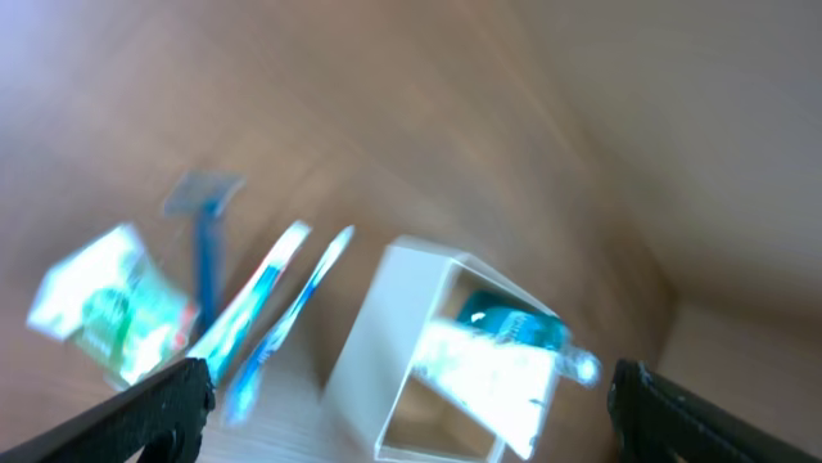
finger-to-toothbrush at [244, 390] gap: 34.2 cm
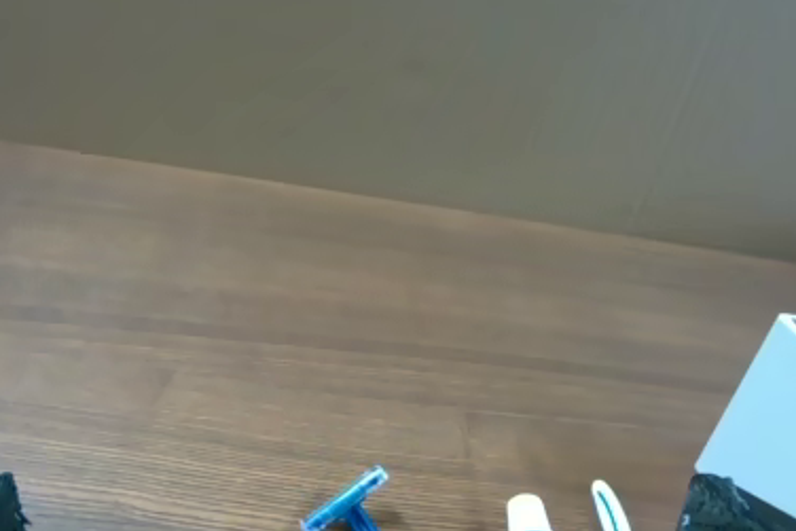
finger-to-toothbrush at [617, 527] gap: 26.3 cm
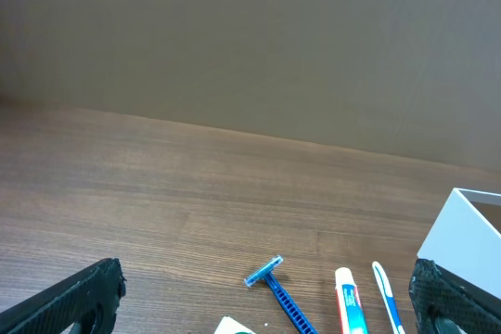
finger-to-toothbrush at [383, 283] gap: 26.2 cm
